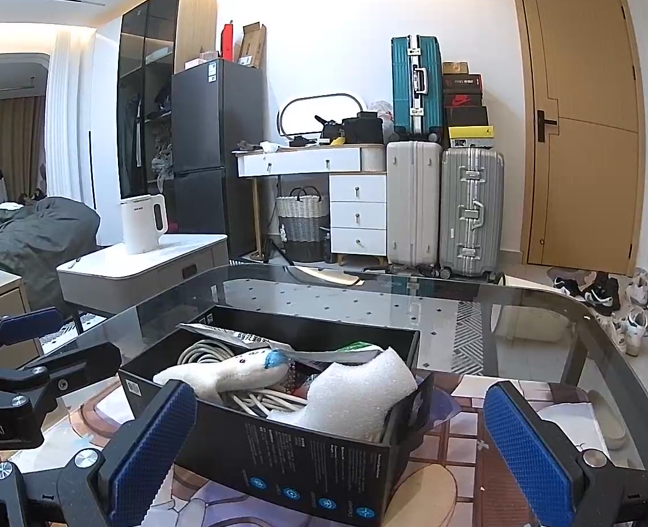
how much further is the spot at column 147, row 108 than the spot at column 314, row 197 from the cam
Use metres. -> 0.33 meters.
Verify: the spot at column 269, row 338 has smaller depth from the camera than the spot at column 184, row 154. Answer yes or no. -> Yes.
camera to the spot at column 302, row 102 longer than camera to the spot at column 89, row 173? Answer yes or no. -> No.
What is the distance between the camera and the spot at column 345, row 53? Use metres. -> 2.18 meters.
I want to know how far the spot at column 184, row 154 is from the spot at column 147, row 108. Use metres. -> 0.71 meters.
